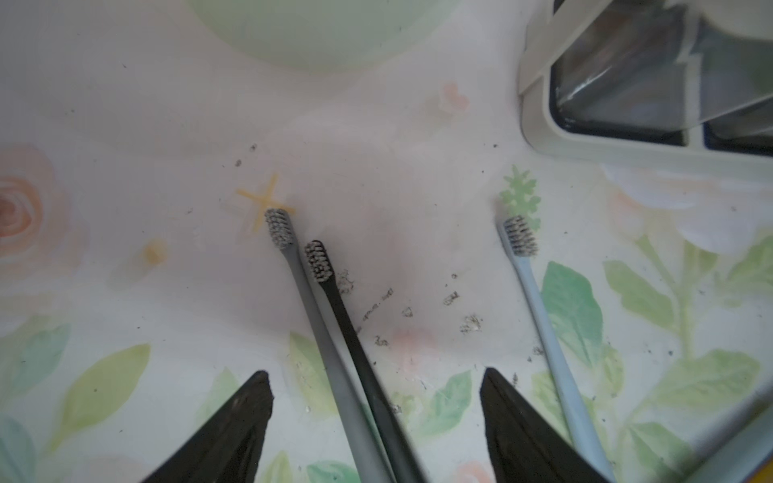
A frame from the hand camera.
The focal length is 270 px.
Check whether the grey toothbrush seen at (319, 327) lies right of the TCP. Nope.
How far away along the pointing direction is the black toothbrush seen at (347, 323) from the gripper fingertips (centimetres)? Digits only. 4.4
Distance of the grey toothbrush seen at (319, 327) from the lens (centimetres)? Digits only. 14.2
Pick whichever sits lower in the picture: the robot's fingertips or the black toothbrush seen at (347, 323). The robot's fingertips.
